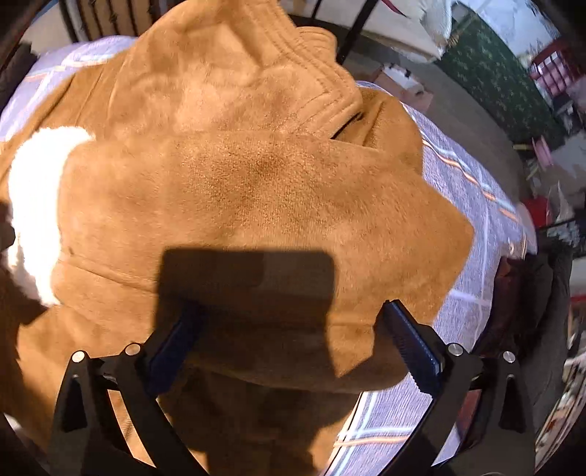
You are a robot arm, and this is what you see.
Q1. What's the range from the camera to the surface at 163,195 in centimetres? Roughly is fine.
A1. 9 centimeters.

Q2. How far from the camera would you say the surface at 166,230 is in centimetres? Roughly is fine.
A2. 10 centimeters.

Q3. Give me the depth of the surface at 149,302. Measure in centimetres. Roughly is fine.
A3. 10 centimeters.

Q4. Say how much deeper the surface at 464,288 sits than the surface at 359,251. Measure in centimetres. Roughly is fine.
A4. 9 centimeters.

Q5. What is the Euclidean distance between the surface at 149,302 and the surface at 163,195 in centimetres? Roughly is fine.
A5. 6 centimeters.

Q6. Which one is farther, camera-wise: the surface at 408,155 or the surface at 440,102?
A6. The surface at 440,102.

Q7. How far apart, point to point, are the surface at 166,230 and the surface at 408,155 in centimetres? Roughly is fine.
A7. 16 centimeters.

